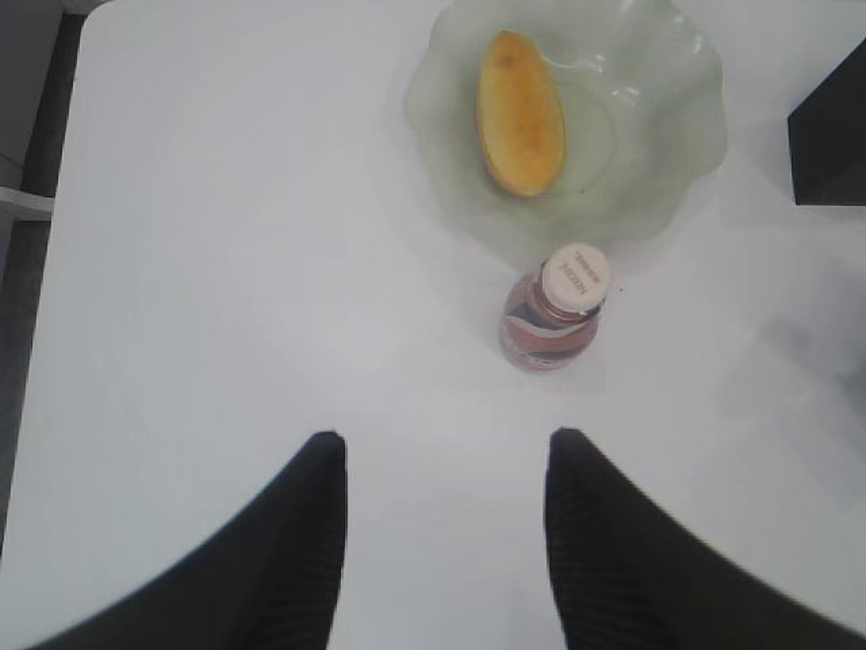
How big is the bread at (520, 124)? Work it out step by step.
Physical size ≈ 11.8 cm
Opposite edges: (507, 31), (530, 196)
Apparent size = √((530 - 507)² + (196 - 31)²) = 167 px
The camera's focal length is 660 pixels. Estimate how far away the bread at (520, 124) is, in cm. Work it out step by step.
Depth = focal length · physical size / apparent size = 660 · 11.8 / 167 = 46.6 cm
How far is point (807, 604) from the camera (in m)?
0.430
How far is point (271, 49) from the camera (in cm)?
53.3
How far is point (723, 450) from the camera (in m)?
0.453
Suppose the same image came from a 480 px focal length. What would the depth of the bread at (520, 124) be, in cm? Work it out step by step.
Depth = focal length · physical size / apparent size = 480 · 11.8 / 167 = 33.9 cm
